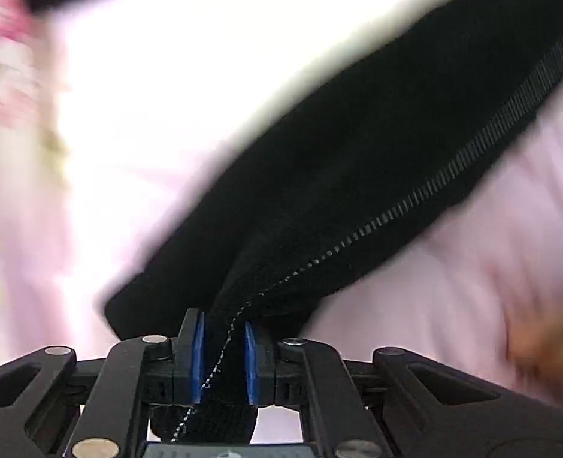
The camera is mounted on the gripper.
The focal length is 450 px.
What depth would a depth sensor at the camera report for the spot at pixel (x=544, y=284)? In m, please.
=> 0.245 metres
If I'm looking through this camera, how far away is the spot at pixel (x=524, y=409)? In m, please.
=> 0.069 metres
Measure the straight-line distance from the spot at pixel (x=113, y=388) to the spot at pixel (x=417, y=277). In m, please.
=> 0.214 metres
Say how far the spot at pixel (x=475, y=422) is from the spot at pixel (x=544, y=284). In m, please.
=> 0.221 metres
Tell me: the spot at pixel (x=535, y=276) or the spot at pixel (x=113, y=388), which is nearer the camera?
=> the spot at pixel (x=113, y=388)
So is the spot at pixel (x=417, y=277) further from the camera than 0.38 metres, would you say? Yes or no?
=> no
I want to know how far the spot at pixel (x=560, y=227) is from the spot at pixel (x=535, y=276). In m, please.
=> 0.036 metres
